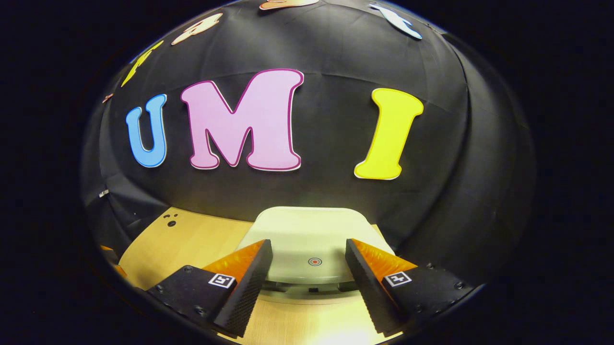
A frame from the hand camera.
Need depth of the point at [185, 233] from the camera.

roughly 47.0 cm

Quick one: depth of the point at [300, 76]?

roughly 27.7 cm

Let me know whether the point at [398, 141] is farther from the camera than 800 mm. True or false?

false

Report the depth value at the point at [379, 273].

roughly 7.5 cm

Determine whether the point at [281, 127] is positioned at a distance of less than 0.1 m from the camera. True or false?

false

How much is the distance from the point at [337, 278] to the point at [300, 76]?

roughly 40.9 cm

